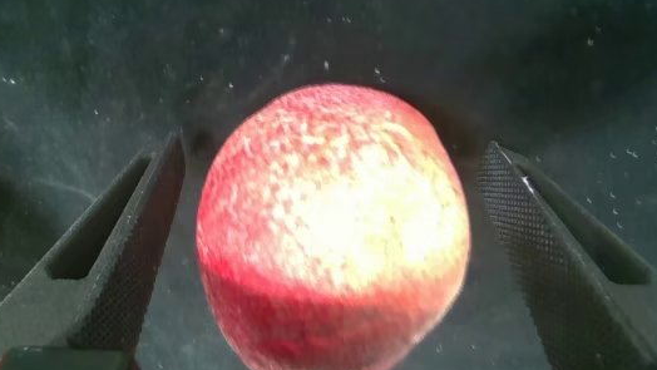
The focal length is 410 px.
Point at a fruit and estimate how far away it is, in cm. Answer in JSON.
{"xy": [335, 233], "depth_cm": 7.1}
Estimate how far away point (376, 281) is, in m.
0.071
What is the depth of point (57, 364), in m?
0.062
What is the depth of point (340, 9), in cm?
10.8
